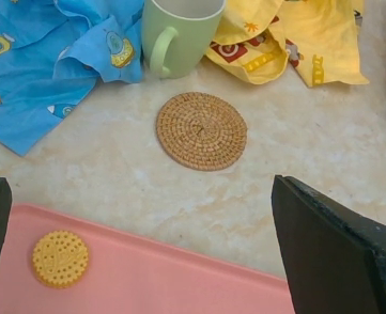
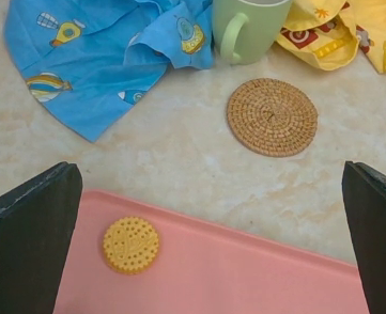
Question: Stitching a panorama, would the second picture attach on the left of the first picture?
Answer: yes

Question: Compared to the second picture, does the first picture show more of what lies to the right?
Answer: yes

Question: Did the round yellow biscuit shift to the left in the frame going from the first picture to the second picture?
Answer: no

